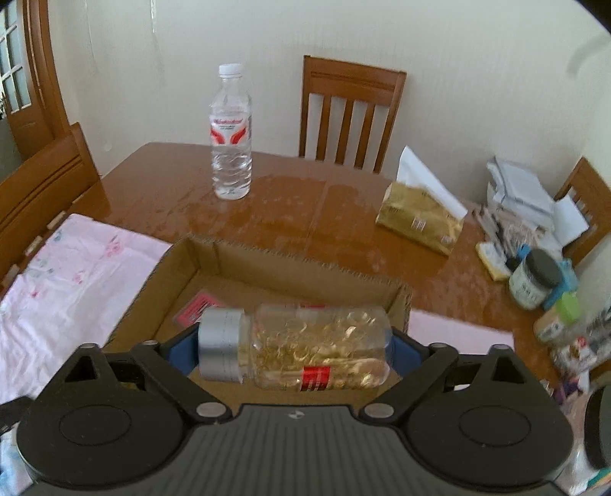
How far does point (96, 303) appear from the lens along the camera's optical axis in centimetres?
30.6

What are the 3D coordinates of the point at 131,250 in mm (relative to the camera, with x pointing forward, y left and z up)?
(366, 240, 16)

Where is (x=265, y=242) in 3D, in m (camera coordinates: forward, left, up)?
(0.398, 0.042, 0.027)

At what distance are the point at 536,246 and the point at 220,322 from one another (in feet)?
1.955

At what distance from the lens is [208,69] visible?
39.15 inches

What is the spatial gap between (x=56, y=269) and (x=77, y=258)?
0.046 m

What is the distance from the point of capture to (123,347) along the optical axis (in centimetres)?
22.7

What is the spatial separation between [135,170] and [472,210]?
71.0 centimetres

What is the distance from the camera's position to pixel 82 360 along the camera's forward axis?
0.223 ft

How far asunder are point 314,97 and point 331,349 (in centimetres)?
109.2

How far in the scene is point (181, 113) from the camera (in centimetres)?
119.1

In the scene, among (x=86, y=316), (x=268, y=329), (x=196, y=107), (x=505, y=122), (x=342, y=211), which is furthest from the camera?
(x=196, y=107)

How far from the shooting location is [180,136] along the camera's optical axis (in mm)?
1290

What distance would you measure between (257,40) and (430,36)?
663 mm

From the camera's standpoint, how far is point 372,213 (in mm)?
454

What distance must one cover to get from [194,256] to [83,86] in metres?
1.764

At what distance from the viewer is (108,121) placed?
4.223 feet

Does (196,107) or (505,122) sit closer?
(505,122)

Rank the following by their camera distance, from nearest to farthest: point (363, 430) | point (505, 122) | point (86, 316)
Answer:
point (363, 430) → point (86, 316) → point (505, 122)

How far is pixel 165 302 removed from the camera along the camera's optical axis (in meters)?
0.288

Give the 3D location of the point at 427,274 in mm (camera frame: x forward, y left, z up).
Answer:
(376, -188, -19)

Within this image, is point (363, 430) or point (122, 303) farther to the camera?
point (122, 303)

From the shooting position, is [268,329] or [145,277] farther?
[145,277]
